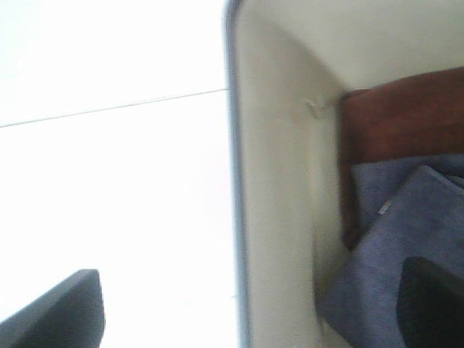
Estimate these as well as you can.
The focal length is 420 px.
Left or right of the gripper: the brown cloth located at (429, 112)?
[A] right
[B] left
=> [A]
Which side would I find the folded blue-grey towel located at (411, 241) on relative to my fingers, left or right?
[A] right
[B] left
=> [A]
Please estimate how far the folded blue-grey towel located at (411, 241) lies ahead of the gripper tips along its pointing axis.
[A] 30.9 cm
[B] 49.9 cm
[C] 11.9 cm
[D] 19.2 cm
=> [D]
How far should I advance the hand so its fingertips are level with the brown cloth located at (429, 112)?
[A] 66.9 cm
[B] 27.4 cm
[C] 42.8 cm
=> [B]
